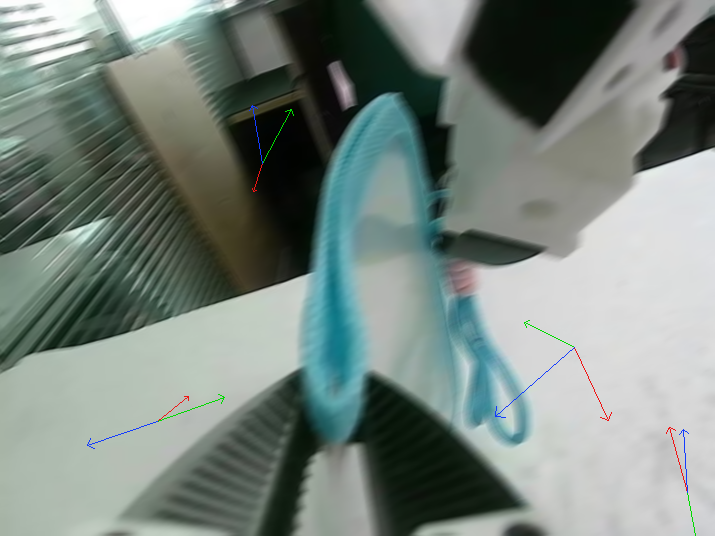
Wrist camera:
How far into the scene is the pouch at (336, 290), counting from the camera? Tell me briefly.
The pouch at (336, 290) appears at a camera distance of 12.2cm.
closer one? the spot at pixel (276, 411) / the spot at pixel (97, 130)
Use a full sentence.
The nearer to the camera, of the spot at pixel (276, 411) and the spot at pixel (97, 130), is the spot at pixel (276, 411).
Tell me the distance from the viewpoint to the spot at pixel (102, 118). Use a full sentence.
The range from the camera to the spot at pixel (102, 118) is 113.0cm.
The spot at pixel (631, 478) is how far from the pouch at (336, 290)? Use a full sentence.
A straight line from the pouch at (336, 290) to the spot at pixel (631, 478) would be 22.3cm long.
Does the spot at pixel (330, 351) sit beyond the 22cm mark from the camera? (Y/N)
N
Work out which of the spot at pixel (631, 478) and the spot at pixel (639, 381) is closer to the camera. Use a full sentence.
Between the spot at pixel (631, 478) and the spot at pixel (639, 381), the one closer to the camera is the spot at pixel (631, 478).
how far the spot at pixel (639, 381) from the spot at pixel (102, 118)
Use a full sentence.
The spot at pixel (102, 118) lies at a distance from the spot at pixel (639, 381) of about 117.9cm.
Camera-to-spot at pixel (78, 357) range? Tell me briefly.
The spot at pixel (78, 357) sits 56.9cm from the camera.
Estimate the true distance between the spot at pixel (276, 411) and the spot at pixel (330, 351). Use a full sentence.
As the crow flies, the spot at pixel (276, 411) to the spot at pixel (330, 351) is 1.8cm.
